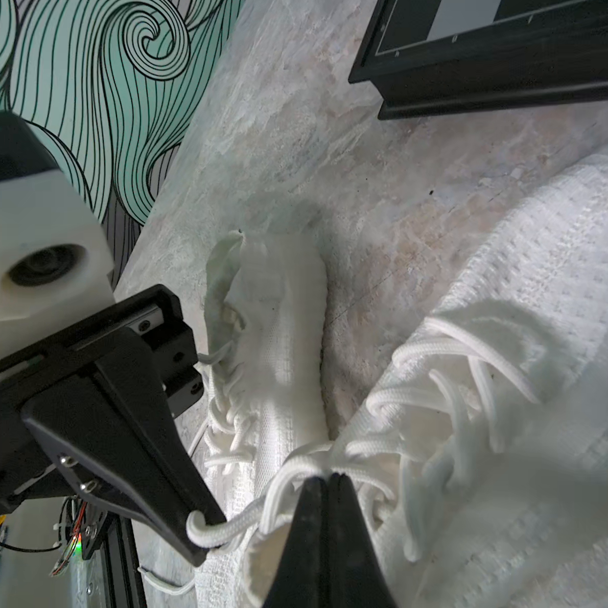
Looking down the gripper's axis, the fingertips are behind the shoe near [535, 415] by 2.0 cm.
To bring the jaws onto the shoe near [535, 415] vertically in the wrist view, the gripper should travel 0.8 cm up.
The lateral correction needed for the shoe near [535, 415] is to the right.
